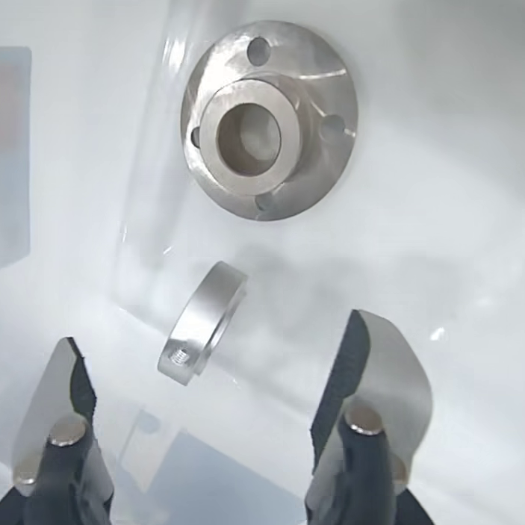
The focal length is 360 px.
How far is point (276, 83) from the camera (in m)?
0.12
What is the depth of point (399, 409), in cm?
8.3
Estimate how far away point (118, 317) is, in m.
0.21
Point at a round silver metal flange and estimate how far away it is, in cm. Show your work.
Pixel: (269, 104)
Endpoints: (269, 21), (269, 219)
Size in the image = 219 − 21 = 198 px
Physical size ≈ 6.5 cm
Distance = focal length × physical size / size in the image = 360 × 6.5 / 198 = 11.8 cm
